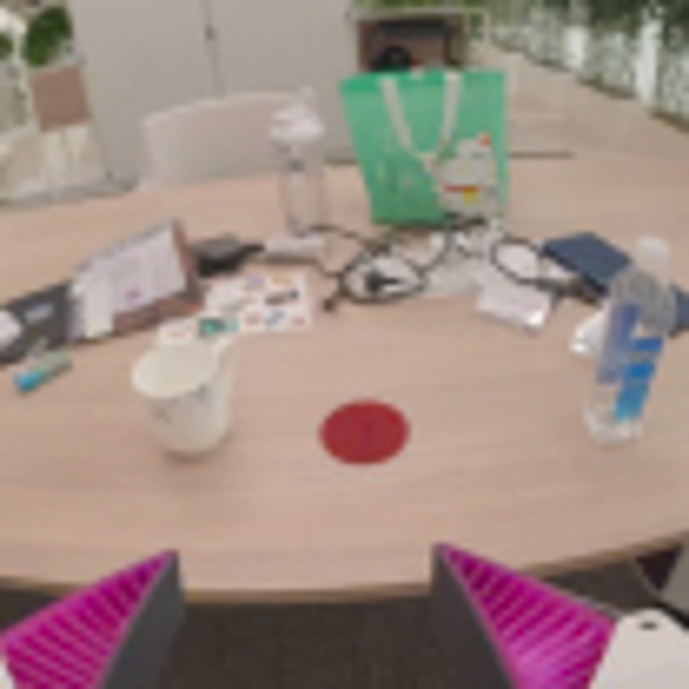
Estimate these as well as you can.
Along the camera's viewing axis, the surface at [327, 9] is 2.71 m out.
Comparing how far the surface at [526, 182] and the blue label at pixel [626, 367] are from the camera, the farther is the surface at [526, 182].
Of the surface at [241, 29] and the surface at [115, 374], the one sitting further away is the surface at [241, 29].
